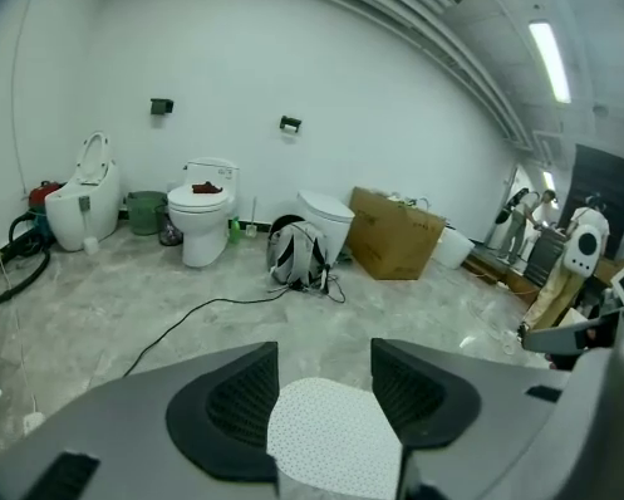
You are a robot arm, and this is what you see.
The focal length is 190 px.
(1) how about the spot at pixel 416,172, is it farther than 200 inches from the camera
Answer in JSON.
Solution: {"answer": false}
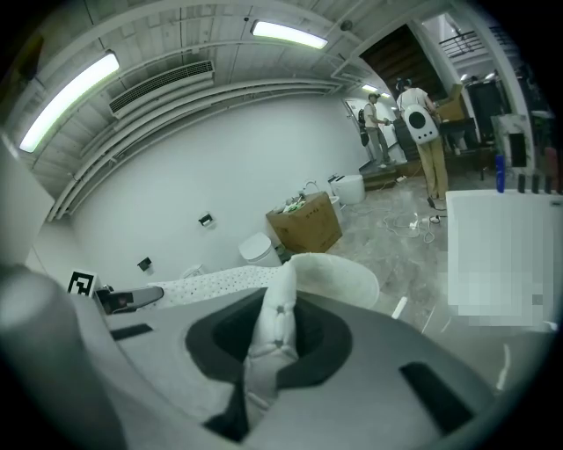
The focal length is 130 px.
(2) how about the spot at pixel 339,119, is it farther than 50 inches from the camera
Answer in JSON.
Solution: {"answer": true}
